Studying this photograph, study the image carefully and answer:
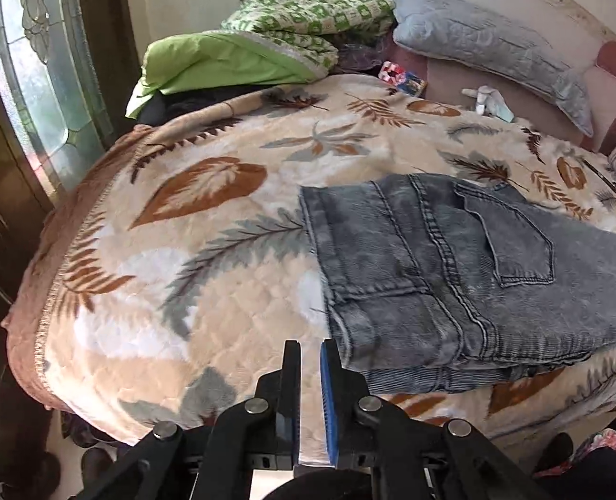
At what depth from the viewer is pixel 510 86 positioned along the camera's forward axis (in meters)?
0.570

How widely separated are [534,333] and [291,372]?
0.573ft

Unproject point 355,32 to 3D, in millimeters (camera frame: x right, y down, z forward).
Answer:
(131, -601, 633)

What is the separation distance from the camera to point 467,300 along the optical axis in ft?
0.573

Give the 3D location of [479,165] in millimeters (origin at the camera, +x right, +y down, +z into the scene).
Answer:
(278, -143, 406)

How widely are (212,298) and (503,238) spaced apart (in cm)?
27.1

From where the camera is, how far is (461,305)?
6.66 inches

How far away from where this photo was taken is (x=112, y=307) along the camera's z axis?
0.715ft

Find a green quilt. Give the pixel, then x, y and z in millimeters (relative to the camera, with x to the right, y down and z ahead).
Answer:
[267,35], at (-84, -458, 496)

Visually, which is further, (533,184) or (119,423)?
(533,184)

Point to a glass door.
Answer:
(34, 79)

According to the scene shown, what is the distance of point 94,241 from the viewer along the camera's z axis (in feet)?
0.876

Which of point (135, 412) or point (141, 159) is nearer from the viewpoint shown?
point (135, 412)

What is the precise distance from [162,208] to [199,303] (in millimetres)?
140

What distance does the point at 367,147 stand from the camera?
1.313 feet

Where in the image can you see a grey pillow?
[496, 45]

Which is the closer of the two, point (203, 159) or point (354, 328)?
point (354, 328)

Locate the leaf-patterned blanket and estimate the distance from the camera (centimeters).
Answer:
[191, 250], 25.6 centimeters

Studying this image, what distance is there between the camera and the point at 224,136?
42.3 centimetres

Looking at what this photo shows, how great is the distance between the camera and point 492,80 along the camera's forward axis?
578 millimetres

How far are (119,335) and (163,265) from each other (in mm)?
76
